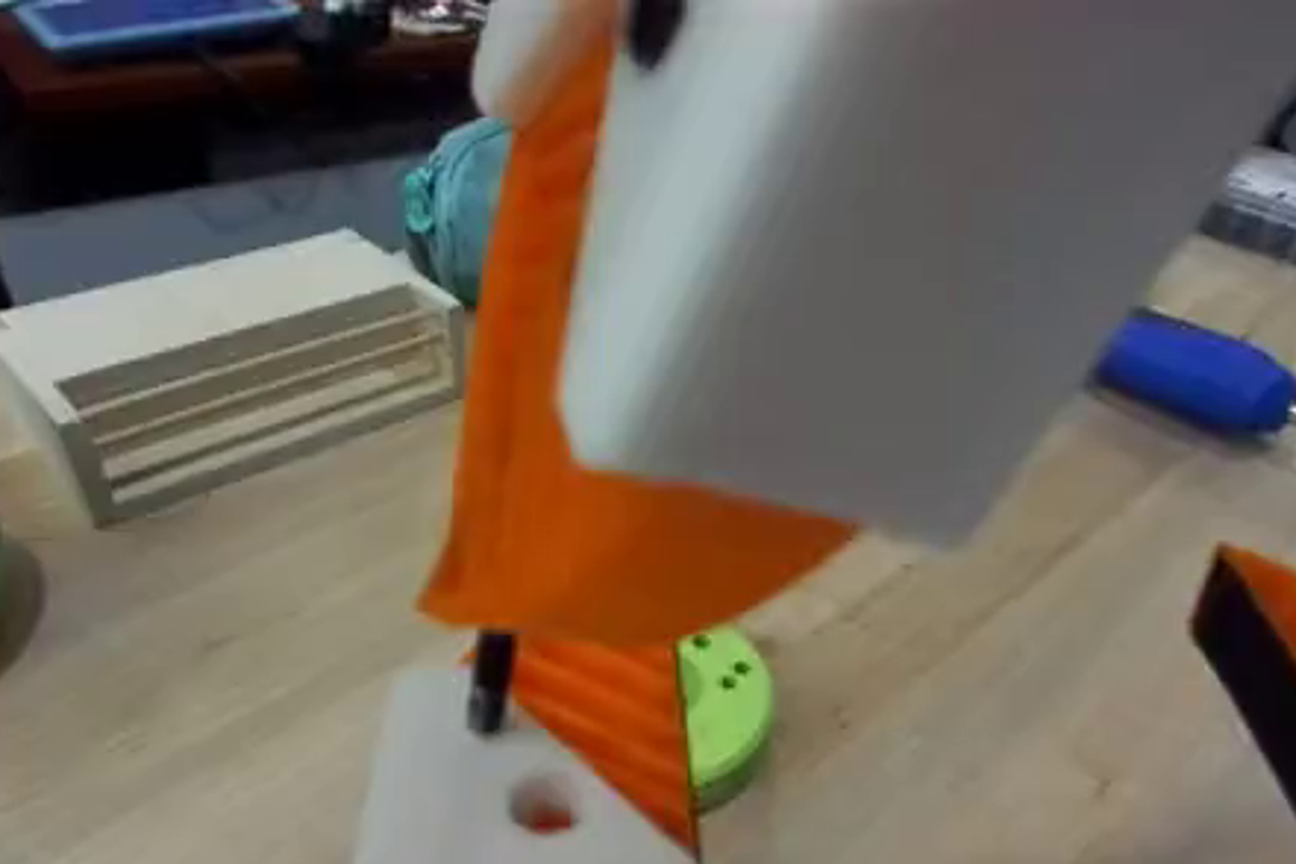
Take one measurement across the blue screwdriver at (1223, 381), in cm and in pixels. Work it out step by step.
True span ≈ 4.9 cm
Opposite edges: (1202, 431), (1242, 339)
Span in the image = √((1242 - 1202)² + (431 - 339)²) = 100 px
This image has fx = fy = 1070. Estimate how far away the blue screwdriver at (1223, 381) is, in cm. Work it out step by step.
Depth = focal length × true span / span in the image = 1070 × 4.9 / 100 = 52.4 cm
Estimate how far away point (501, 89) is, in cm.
14.6
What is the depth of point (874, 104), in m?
0.070
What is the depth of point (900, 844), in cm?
34.7
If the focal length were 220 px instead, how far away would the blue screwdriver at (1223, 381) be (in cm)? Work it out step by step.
Depth = focal length × true span / span in the image = 220 × 4.9 / 100 = 10.8 cm
